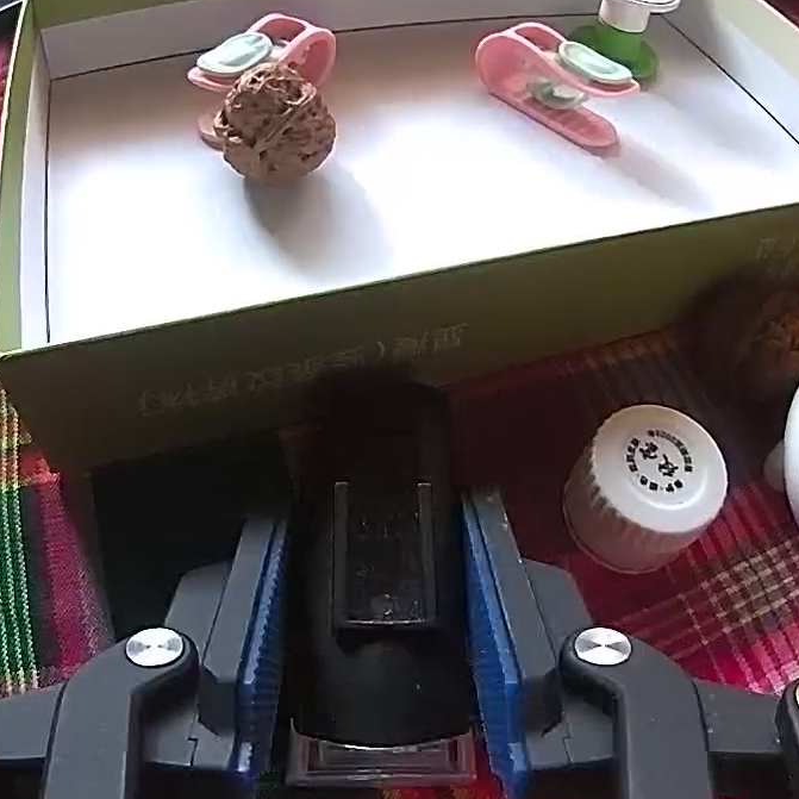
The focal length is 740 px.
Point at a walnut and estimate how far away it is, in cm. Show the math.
Pixel: (270, 123)
Endpoints: (230, 90), (318, 166)
Size in the image = sqrt((318 - 230)^2 + (166 - 90)^2) = 116 px
True size ≈ 2.8 cm
Depth = focal length * true size / size in the image = 740 * 2.8 / 116 = 17.9 cm
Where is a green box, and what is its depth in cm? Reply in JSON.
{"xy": [495, 225], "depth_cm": 18.2}
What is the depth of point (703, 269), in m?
0.148
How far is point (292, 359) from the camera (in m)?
0.126
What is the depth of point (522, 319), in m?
0.139
